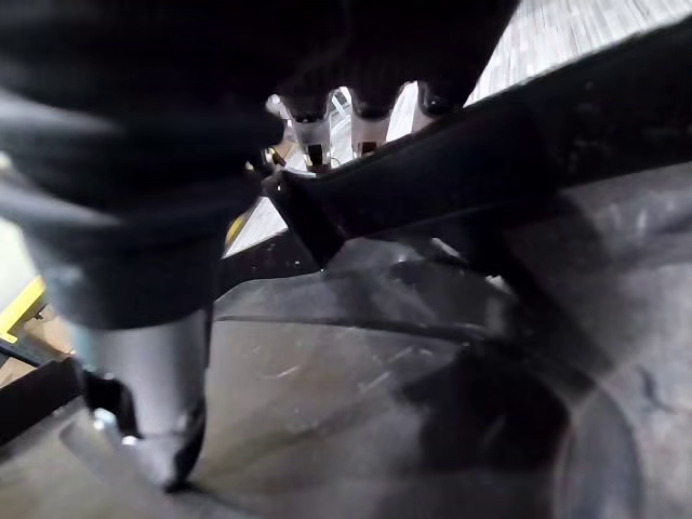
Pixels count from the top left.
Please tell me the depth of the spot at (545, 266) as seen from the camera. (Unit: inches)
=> 4.7 in.
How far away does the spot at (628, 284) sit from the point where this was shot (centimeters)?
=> 10.4 cm.
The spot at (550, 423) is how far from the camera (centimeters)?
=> 9.1 cm.
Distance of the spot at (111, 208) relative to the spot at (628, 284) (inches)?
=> 5.5 in.
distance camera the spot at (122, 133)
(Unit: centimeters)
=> 5.5 cm.
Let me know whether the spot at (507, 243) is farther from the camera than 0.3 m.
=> No.
